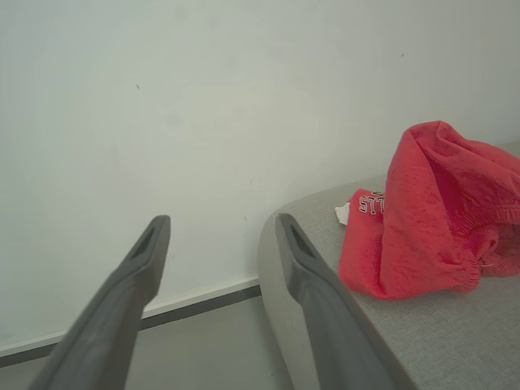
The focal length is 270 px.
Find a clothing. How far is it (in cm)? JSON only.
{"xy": [461, 223], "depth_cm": 25.1}
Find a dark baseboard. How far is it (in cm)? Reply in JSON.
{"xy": [227, 299], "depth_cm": 73.3}
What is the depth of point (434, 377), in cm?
20.8
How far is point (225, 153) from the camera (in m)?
0.577
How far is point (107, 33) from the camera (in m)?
0.455
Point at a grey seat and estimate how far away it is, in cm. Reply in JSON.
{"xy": [489, 337], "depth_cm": 20.9}
